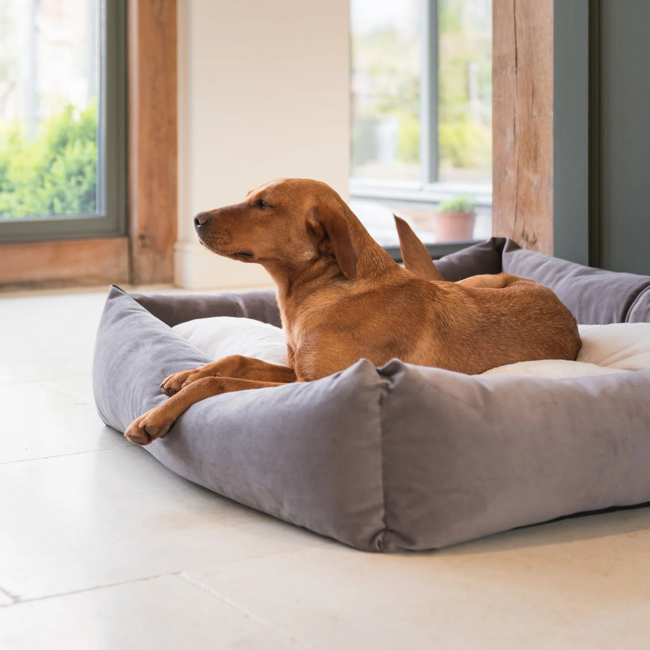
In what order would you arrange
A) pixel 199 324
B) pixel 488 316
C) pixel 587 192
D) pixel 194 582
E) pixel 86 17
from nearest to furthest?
pixel 194 582
pixel 488 316
pixel 199 324
pixel 587 192
pixel 86 17

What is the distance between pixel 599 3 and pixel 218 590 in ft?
9.33

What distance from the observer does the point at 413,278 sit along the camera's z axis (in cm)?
237

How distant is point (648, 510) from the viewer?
2.03 metres

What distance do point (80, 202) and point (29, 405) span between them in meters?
3.18

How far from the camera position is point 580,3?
3533 millimetres

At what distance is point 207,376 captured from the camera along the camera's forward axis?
2.18 meters

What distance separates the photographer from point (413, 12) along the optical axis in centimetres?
984

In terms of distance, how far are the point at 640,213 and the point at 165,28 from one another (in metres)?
3.52

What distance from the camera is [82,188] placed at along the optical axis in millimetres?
5898

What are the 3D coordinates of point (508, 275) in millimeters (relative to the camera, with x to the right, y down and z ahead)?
(569, -152, 2834)

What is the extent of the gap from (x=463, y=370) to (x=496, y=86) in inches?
83.6

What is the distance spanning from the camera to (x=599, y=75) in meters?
3.56

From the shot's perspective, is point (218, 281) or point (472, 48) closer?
point (218, 281)

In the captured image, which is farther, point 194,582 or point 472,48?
point 472,48

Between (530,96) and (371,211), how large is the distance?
5.48 m

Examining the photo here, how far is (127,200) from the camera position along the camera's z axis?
596 centimetres

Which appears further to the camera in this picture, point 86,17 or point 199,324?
point 86,17

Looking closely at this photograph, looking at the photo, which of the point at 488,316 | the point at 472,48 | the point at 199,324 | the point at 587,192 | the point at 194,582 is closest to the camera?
the point at 194,582

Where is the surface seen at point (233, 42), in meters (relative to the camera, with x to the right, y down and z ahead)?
(-0.59, -1.81, 5.85)

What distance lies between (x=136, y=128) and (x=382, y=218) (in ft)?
12.4

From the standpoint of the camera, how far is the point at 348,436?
67.9 inches

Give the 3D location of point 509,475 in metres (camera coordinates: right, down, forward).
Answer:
(0.36, 0.30, 1.79)
